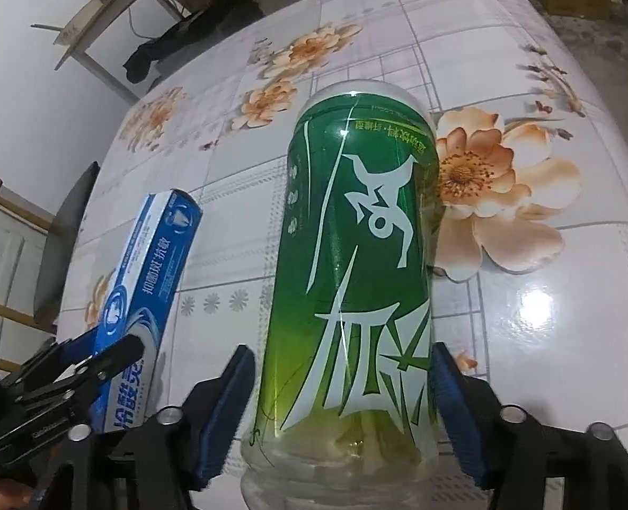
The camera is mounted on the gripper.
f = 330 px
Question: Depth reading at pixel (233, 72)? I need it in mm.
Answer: 355

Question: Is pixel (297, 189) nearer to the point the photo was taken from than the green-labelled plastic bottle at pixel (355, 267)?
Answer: no

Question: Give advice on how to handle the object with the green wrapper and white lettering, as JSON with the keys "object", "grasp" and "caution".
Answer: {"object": "plastic bottle", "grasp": "close the jaws evenly on both sides of its body", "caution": "use gentle force so the thin plastic is not crushed"}

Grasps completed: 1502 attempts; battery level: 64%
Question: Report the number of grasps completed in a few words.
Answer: 1502 attempts

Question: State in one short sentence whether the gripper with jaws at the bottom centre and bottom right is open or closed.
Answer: The gripper is open, with its jaws spread apart.

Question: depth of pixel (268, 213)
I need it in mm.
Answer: 214

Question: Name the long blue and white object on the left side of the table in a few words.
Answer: A blue and white cardboard box

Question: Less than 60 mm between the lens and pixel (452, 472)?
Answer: no

